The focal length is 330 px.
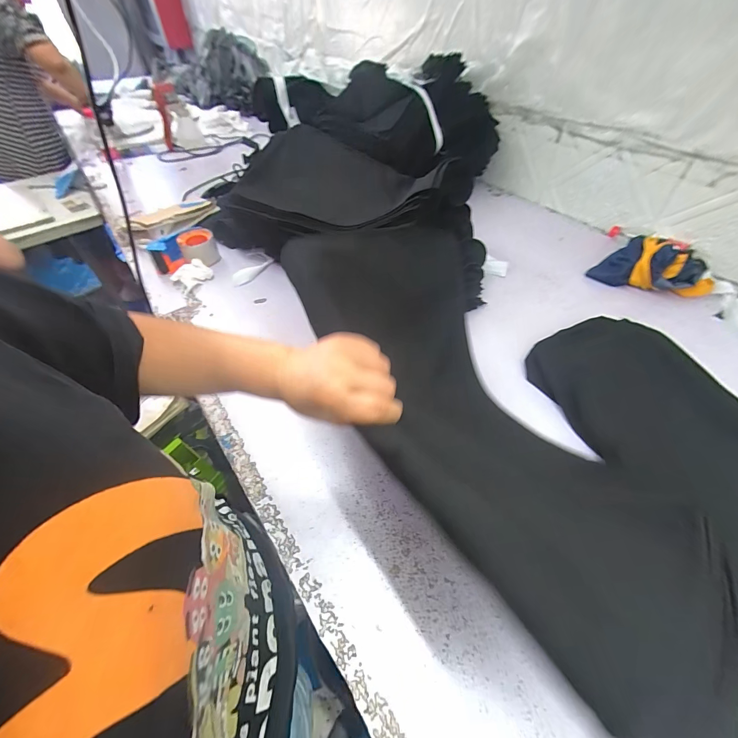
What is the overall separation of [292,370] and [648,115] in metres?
1.219

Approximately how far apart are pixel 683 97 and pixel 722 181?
227 millimetres

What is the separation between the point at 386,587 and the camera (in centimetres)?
41.6

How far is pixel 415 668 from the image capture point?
36.8cm

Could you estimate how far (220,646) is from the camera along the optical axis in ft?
0.650

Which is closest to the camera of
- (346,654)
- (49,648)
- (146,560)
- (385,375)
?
(49,648)

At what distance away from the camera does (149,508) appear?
0.562ft

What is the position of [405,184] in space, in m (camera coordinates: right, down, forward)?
(0.096, -0.480, 0.861)

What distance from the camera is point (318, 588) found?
1.359 ft

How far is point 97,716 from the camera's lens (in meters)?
0.126

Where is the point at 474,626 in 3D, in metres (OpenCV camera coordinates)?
(0.125, 0.305, 0.392)

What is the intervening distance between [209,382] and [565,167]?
1.308m

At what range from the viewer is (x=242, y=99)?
5.646 ft

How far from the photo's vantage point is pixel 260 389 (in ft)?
1.115

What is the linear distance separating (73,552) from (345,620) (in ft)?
1.135

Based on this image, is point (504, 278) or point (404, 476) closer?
point (404, 476)

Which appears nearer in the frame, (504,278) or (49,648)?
(49,648)

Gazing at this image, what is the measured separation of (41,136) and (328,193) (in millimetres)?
1471

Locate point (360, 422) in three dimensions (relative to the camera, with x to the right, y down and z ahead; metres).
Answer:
(-0.007, 0.046, 0.284)

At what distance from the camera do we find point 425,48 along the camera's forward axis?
1380 mm

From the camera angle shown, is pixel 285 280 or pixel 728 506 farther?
pixel 285 280

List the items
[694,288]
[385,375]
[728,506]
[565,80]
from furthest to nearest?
[565,80] > [694,288] > [728,506] > [385,375]

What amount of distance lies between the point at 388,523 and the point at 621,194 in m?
1.184
